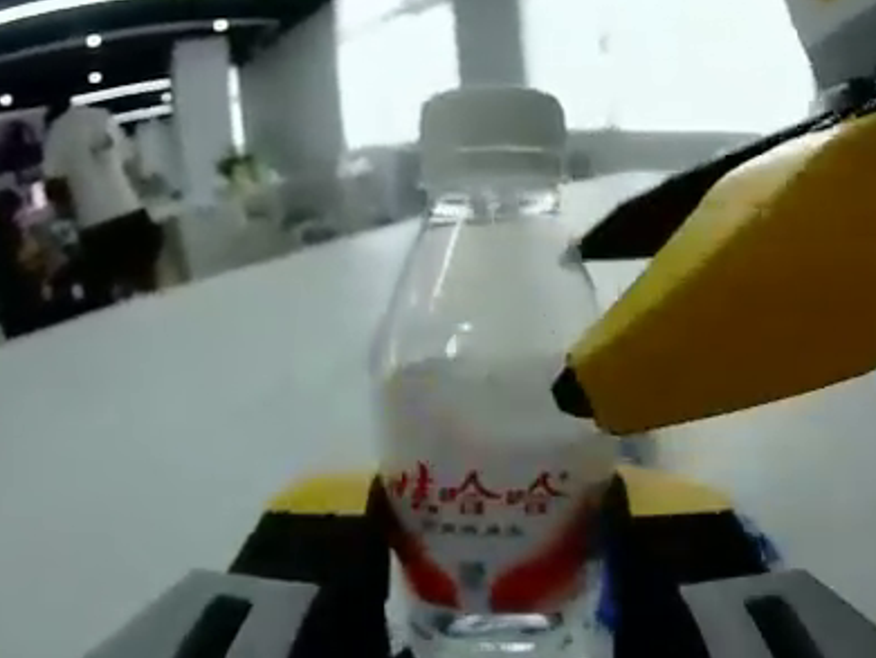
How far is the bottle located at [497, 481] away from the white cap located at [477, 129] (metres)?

0.068 metres.

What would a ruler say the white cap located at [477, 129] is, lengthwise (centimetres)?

3.0 centimetres.

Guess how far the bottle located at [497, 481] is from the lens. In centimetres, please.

8.4 centimetres.

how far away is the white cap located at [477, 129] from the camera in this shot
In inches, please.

3.6 inches.

